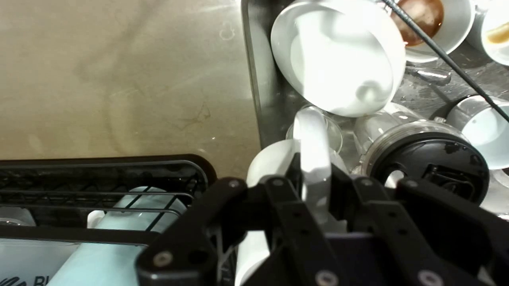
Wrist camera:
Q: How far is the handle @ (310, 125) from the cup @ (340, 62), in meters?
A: 0.225 m
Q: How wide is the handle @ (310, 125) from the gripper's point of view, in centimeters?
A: 1.5 cm
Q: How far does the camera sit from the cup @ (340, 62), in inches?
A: 13.8 in
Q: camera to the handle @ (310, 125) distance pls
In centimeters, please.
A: 15.6 cm
